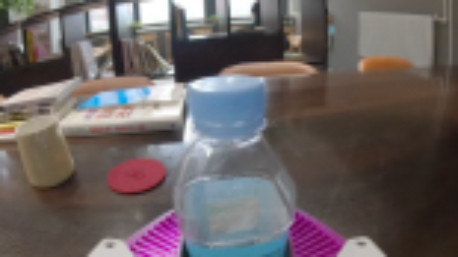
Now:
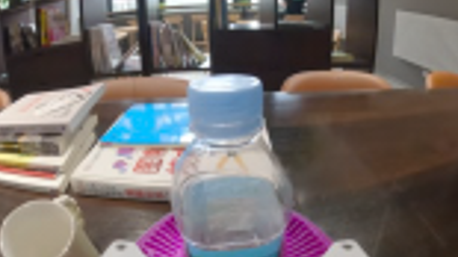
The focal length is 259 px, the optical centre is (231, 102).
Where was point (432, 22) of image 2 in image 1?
[394, 19]
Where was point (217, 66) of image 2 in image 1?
[179, 74]
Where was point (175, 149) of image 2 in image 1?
[123, 107]
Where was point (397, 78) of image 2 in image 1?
hidden
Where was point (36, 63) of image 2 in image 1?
[25, 78]
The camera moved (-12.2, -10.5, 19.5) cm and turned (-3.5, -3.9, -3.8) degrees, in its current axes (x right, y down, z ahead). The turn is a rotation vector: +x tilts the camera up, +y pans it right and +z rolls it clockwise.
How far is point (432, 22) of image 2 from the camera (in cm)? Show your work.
Match in image 1: (394, 19)
Lens distortion: too large to triangulate
Estimated depth ≈ 238.7 cm
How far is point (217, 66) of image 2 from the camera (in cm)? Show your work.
Match in image 1: (179, 74)
Lens distortion: small
With the camera's turn undone = (179, 74) rotated by (3.5, 3.9, 3.8) degrees = (199, 55)
Disparity in x = 199 − 217 = -18 px
Pixels from centre = 199 − 231 = -32 px
Depth = (focal length × move right − pixels from centre × move ahead) ÷ disparity = (259 × (-12.2) − (-32) × 19.5) ÷ (-18) = (-3159.8 − (-624)) ÷ (-18) = -2535.8 ÷ (-18) = 140.9 cm
